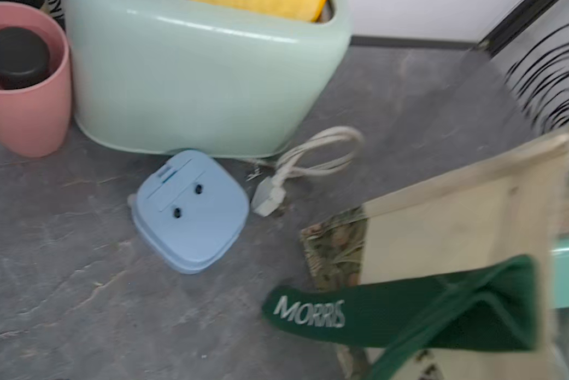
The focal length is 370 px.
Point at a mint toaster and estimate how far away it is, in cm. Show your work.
Position in the image: (192, 75)
Edges: (65, 13), (341, 59)
Apparent size = √((341 − 65)² + (59 − 13)²) = 280 px
Actual size ≈ 20.6 cm
Distance = focal length × actual size ÷ apparent size = 370 × 20.6 ÷ 280 = 27.2 cm
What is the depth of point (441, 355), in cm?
18.8
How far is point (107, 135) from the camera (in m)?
0.330
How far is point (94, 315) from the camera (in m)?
0.299
